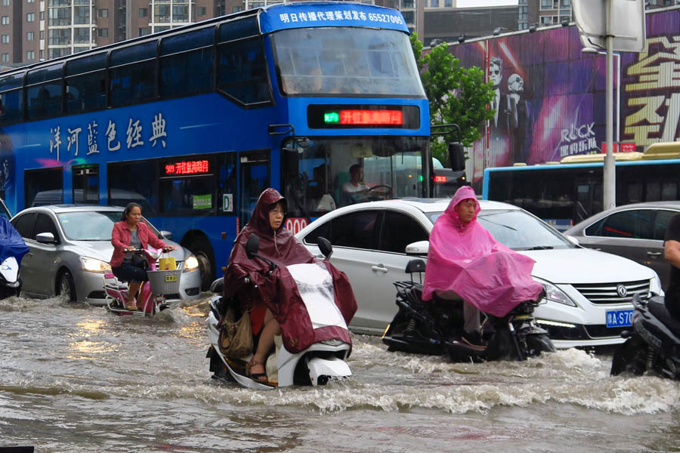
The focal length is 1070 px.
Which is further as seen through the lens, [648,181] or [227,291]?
[648,181]

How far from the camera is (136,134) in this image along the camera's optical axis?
1903 cm

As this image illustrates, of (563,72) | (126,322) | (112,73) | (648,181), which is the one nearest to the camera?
(126,322)

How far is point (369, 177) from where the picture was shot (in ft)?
51.4

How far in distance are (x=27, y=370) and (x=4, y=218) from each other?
341 centimetres

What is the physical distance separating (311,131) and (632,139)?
1581 inches

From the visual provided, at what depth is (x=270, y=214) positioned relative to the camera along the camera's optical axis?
7.62m

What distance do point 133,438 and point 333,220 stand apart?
17.6ft

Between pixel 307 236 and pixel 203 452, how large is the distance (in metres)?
5.85

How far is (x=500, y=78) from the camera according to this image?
2360 inches

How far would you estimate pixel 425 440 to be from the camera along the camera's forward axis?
5977mm

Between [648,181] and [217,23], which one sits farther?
[648,181]

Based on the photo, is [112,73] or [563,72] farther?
[563,72]

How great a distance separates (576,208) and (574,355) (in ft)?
62.0

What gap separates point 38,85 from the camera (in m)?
22.3

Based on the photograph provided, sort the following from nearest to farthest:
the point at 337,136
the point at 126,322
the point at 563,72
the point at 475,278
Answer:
the point at 475,278 < the point at 126,322 < the point at 337,136 < the point at 563,72

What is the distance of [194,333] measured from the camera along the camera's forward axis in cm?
1221

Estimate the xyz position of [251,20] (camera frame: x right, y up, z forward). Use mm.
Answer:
(-1360, 3153, 16422)

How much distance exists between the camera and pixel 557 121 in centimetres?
5700

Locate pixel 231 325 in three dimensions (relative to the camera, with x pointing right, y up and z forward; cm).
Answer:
(-77, -71, 764)

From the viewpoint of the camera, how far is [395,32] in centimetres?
1647

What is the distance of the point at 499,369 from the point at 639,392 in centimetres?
138

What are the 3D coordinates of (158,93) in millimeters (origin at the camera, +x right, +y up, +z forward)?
(-3135, 2301, 18500)
